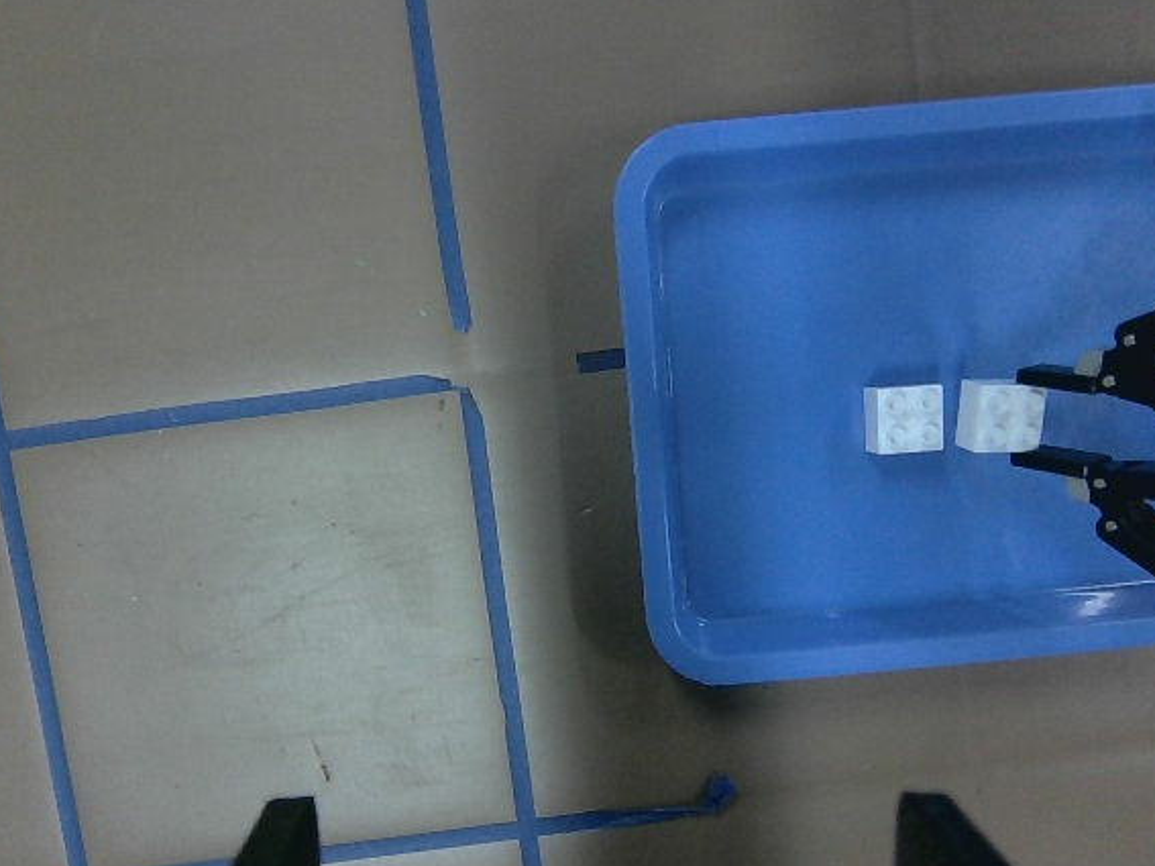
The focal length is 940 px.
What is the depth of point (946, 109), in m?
0.432
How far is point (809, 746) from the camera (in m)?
0.498
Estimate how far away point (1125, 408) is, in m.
0.478
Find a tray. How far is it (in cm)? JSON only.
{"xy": [760, 382], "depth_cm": 47.6}
